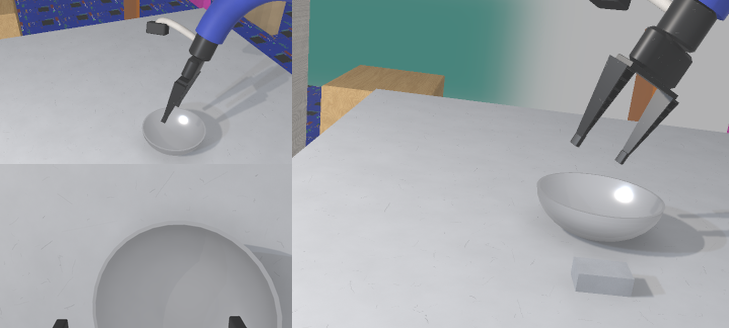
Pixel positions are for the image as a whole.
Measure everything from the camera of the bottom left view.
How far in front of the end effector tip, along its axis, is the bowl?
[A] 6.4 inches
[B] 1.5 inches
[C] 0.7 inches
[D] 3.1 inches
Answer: D
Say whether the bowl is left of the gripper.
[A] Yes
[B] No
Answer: B
